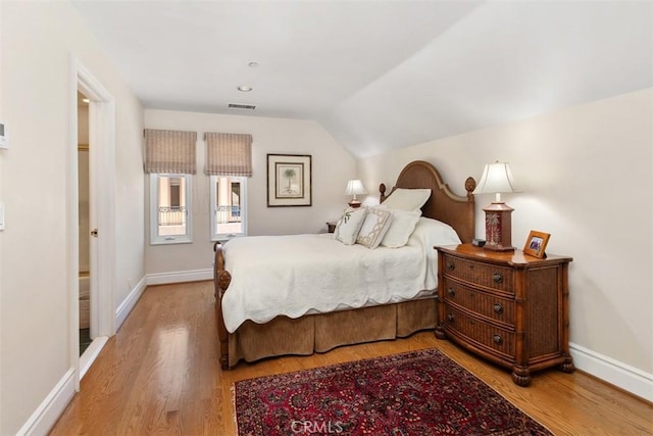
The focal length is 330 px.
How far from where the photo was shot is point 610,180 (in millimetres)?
2141

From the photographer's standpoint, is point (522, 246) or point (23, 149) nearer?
point (23, 149)

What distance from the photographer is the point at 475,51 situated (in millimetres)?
2453

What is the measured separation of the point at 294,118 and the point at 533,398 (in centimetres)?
452

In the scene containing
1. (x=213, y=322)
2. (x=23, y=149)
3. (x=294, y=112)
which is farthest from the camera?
(x=294, y=112)

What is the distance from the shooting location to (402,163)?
4434 mm

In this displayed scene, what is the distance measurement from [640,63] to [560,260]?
125 centimetres

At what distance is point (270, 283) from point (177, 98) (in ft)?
9.76

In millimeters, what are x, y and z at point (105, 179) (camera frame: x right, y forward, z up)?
(-1922, 2869, 337)

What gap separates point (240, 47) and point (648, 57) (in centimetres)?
270

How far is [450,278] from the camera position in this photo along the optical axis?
8.92ft

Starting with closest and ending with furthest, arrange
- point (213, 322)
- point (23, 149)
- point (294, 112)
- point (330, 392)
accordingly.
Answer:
point (23, 149), point (330, 392), point (213, 322), point (294, 112)

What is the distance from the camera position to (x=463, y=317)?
8.45 feet

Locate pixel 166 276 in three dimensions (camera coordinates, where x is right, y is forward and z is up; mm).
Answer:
(-2275, 4699, -829)

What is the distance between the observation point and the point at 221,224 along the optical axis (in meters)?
5.00

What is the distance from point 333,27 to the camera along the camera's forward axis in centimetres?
239

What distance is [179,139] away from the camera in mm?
4652

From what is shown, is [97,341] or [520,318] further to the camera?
[97,341]

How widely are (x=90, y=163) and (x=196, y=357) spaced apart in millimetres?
1870

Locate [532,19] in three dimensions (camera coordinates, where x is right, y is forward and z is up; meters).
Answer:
(1.25, 2.00, 1.20)

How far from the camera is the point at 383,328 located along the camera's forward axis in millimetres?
2816

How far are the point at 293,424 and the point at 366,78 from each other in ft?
10.1

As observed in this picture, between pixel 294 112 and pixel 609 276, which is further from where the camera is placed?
pixel 294 112
